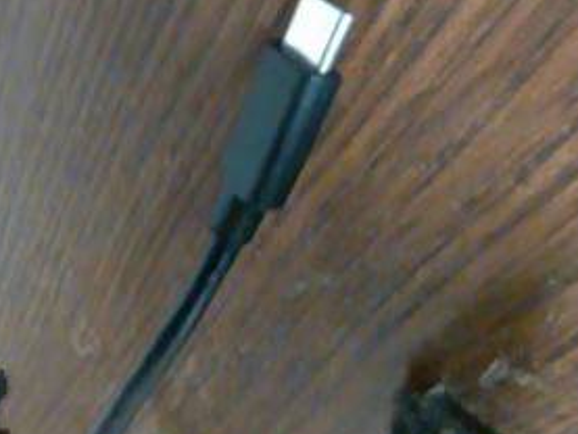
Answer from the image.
Work out how far point (518, 59) is from the camera's viewpoint.
A: 3.0 inches B: 1.4 inches
Answer: A
In this image, which is closer: point (297, 11) or point (53, 401)?
A: point (297, 11) B: point (53, 401)
Answer: A
For this image, determine the depth of point (324, 401).
A: 2.2 inches B: 4.6 inches C: 1.5 inches D: 3.2 inches
Answer: B
How far does the camera sit from point (560, 13)?
A: 2.8 inches B: 1.4 inches
Answer: A
Depth reading at point (466, 236)?
A: 3.5 inches B: 1.9 inches
Answer: A
Give me the depth of point (391, 38).
A: 0.8 inches B: 2.0 inches C: 1.3 inches D: 3.2 inches
Answer: D
How long would a straight line from point (53, 401) to point (391, 38) be?
A: 18.3 inches B: 5.0 inches C: 9.6 inches D: 2.6 inches
Answer: B
